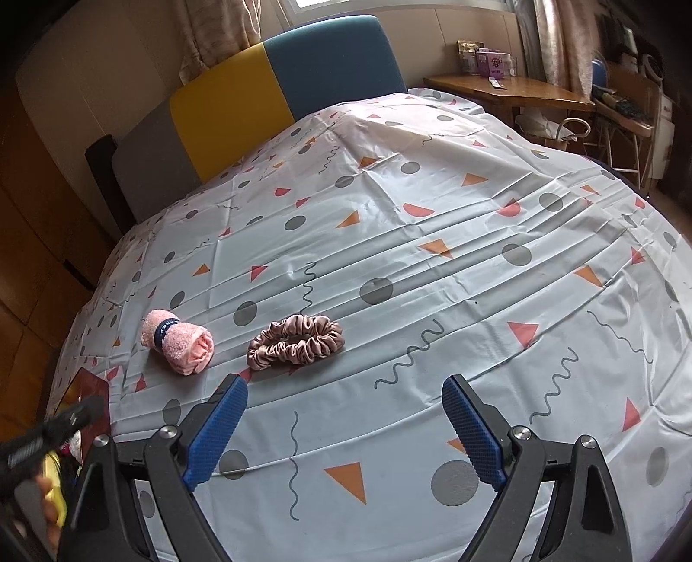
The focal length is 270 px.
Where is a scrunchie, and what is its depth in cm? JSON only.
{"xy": [299, 340], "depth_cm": 22.2}
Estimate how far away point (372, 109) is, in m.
0.44
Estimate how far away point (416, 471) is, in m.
0.14
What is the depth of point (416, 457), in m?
0.15
